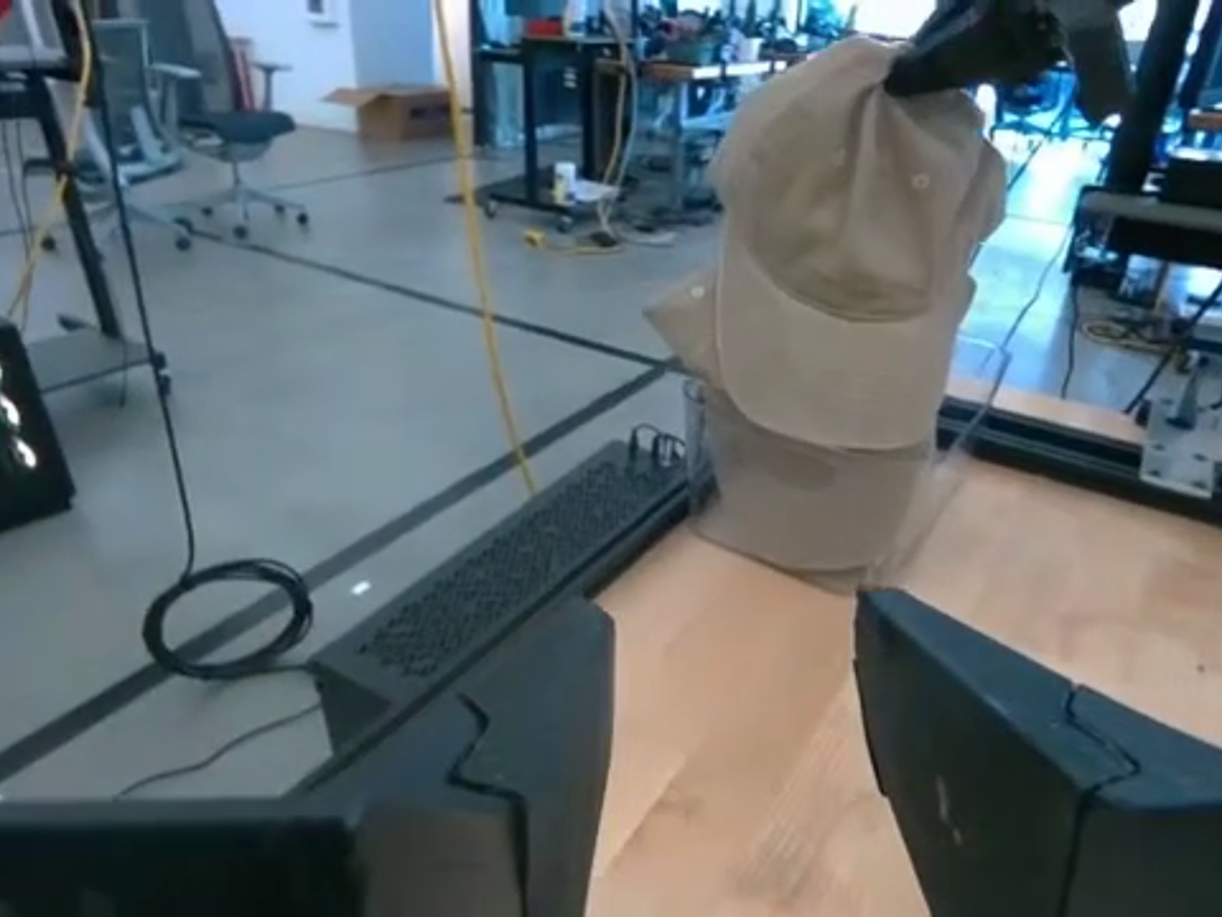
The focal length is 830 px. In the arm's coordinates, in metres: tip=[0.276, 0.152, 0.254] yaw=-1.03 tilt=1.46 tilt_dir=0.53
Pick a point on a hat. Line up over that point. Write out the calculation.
Hat: at (856, 169)
Going straight down, the gripper lands: below the image
Error right in the image ≈ 0.099 m
Error up in the image ≈ 0.375 m
Image right, in the arm's axes = (cos(yaw), sin(yaw)) = (cos(-1.03), sin(-1.03)) = (0.515, -0.857)
Image up, in the arm's axes = (-sin(yaw), cos(yaw)) = (0.857, 0.515)
Move = error right * image right + error up * image up = 0.099 * (0.515, -0.857) + 0.375 * (0.857, 0.515) = (0.372, 0.108) m
New position = tip + move = (0.276, 0.152) + (0.372, 0.108) = (0.648, 0.260) m
Distance to move = sqrt(0.372^2 + 0.108^2) = 0.387 m
Lined up already (within 0.02 m)? 0.387 >= 0.02, so no
